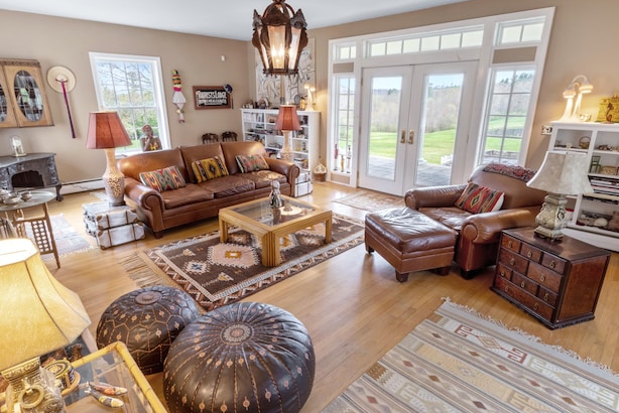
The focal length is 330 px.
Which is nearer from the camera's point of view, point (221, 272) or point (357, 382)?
point (357, 382)

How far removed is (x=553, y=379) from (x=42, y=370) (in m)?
2.54

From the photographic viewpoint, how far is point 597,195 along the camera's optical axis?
3.57 meters

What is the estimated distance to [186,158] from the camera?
187 inches

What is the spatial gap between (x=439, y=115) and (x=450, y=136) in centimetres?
35

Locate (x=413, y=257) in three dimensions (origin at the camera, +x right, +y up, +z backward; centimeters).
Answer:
(90, -44, -291)

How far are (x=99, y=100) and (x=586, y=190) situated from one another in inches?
257

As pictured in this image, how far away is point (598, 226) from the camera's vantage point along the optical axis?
3666 mm

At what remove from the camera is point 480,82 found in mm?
4338

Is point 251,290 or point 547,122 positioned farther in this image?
point 547,122

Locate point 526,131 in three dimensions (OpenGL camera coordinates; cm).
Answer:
(264, 91, -409)

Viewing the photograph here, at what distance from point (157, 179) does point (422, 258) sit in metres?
3.24

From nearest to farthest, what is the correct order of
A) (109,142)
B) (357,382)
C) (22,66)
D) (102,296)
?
(357,382) < (102,296) < (109,142) < (22,66)

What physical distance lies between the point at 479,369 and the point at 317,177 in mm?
4813

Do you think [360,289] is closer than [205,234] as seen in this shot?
Yes

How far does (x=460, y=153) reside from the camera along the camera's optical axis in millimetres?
4752

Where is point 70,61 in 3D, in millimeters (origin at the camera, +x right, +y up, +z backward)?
(-3731, 2253, -5161)

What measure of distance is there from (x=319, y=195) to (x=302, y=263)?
2358 millimetres

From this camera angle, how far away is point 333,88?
596cm

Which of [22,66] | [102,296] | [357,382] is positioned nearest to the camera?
[357,382]

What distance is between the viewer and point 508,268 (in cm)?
272

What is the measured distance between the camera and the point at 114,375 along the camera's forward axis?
4.84 ft

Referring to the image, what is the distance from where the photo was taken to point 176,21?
5357mm
